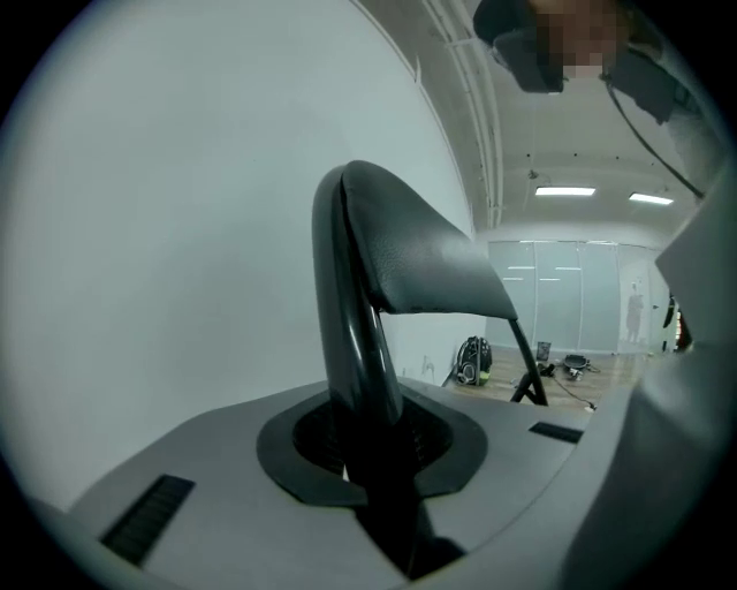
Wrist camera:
Between the point at <509, 180> and the point at <451, 205>, the one that lies farther from the camera is the point at <509, 180>.
Measured from the camera, the point at <502, 259> is 324 centimeters away.
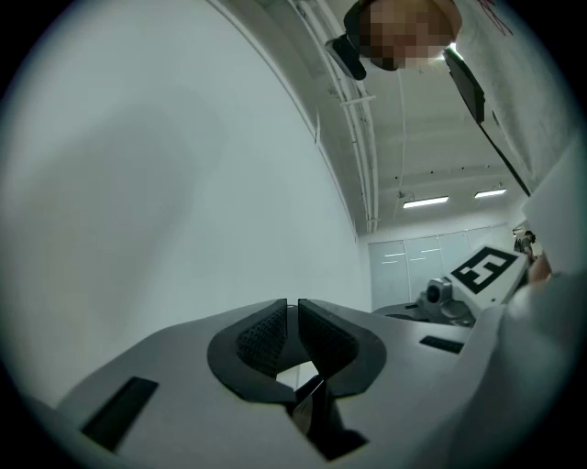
Between the point at <278, 127> and the point at <367, 192>, the one that lies farther from the camera is the point at <367, 192>.
Measured from the camera, the point at <363, 160> is 163 centimeters away.
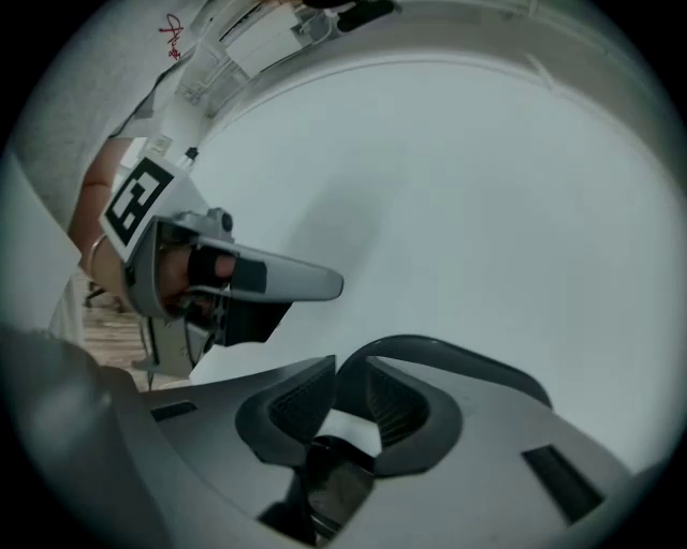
Between the point at <296, 324> and the point at <454, 267>, the one that lies farther from the camera is the point at <296, 324>.
Measured from the camera, the point at <446, 237> is 26 centimeters away.
